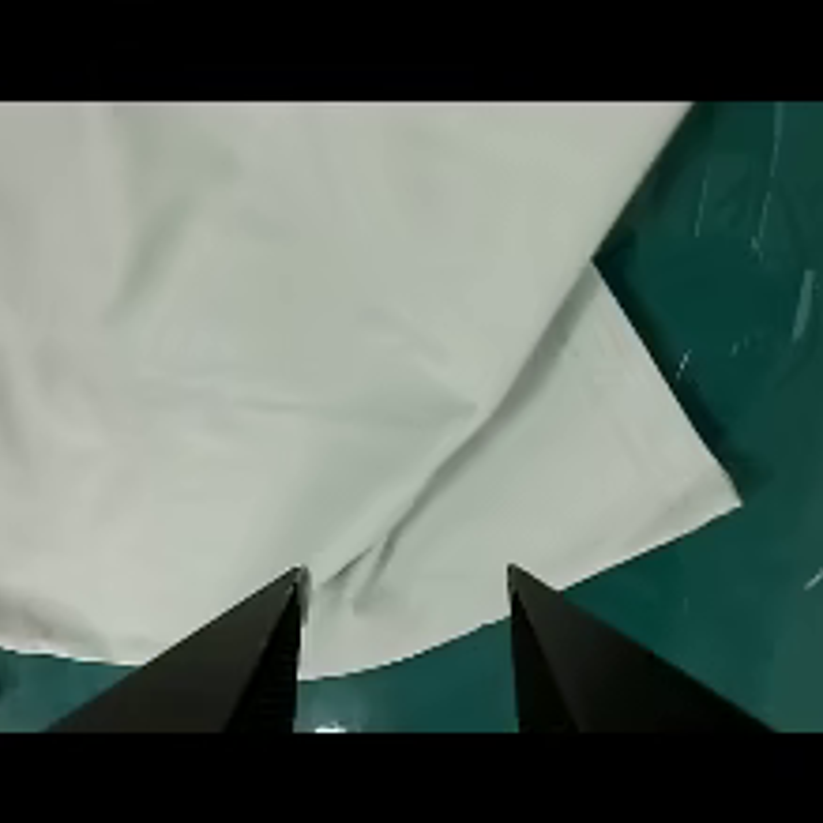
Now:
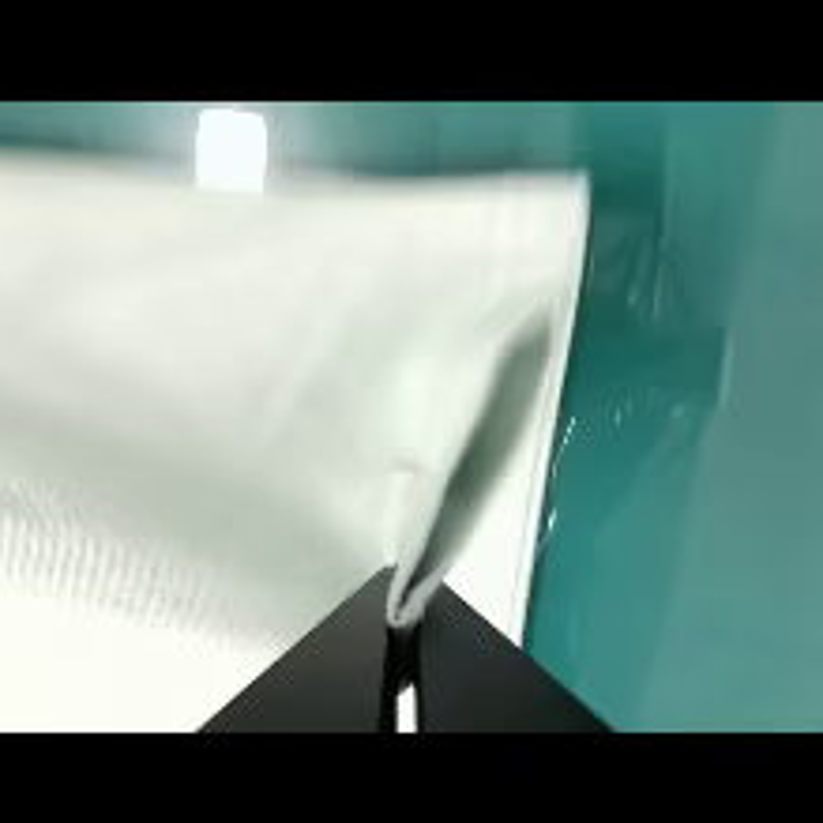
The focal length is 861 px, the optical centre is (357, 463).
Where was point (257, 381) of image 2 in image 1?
out of view
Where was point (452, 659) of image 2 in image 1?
on the gripper
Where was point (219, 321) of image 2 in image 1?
out of view
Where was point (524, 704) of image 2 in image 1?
on the gripper
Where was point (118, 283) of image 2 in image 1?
out of view
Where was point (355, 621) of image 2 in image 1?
on the gripper
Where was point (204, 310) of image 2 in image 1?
out of view
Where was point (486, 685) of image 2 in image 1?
on the gripper
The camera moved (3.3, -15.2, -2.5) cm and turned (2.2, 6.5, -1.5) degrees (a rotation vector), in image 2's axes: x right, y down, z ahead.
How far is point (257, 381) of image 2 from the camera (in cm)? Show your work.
In image 1: out of view, so can't triangulate
Depth ≈ 27.5 cm
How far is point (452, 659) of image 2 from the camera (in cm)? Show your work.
In image 1: it moves with the camera, so can't triangulate
Depth ≈ 12.6 cm
